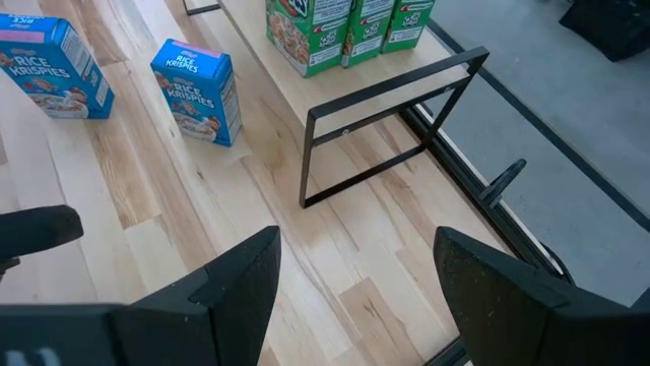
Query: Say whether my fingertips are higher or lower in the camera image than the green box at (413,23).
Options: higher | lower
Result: lower
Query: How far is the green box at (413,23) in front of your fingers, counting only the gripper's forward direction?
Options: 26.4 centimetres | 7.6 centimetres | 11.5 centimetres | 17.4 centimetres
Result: 26.4 centimetres
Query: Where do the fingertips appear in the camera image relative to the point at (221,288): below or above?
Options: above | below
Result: above
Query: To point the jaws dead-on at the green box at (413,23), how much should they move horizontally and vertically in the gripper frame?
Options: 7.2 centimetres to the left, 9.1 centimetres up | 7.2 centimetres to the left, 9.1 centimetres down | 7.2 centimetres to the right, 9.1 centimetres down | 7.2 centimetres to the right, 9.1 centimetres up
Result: 7.2 centimetres to the right, 9.1 centimetres up
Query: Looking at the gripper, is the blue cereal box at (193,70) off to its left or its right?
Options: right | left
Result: left
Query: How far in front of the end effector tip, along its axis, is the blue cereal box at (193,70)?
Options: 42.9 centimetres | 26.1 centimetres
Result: 26.1 centimetres
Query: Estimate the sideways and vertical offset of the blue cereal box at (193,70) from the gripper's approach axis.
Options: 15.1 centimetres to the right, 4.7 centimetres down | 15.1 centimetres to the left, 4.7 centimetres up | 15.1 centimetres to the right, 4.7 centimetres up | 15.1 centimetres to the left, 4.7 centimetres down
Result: 15.1 centimetres to the left, 4.7 centimetres up
